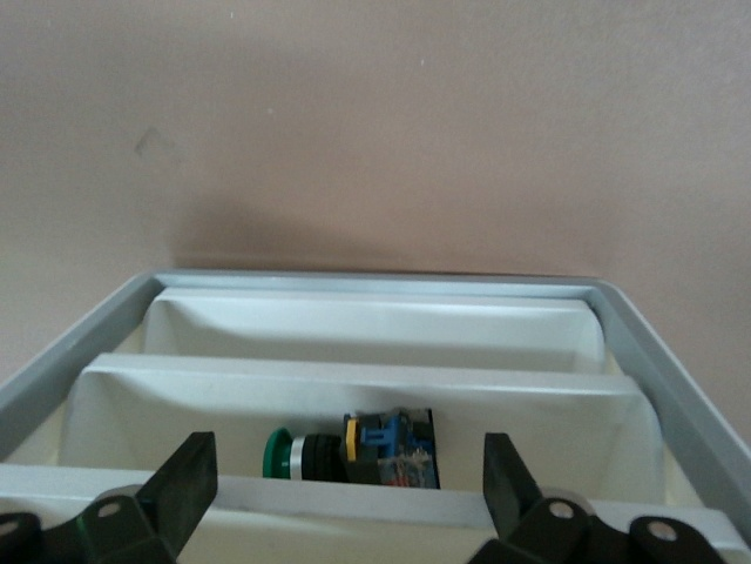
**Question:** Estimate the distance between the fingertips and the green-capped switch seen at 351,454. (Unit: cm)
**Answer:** 2.9

